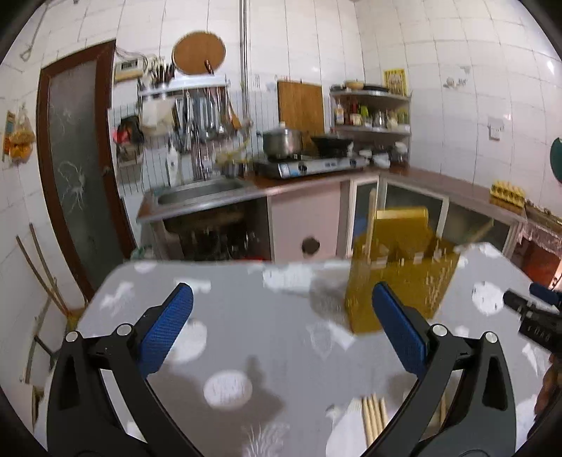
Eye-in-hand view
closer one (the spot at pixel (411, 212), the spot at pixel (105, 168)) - the spot at pixel (411, 212)
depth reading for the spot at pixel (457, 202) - 38.0 inches
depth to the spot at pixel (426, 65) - 46.6 inches
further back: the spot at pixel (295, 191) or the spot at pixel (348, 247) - the spot at pixel (348, 247)
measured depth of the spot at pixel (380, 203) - 59.3 inches
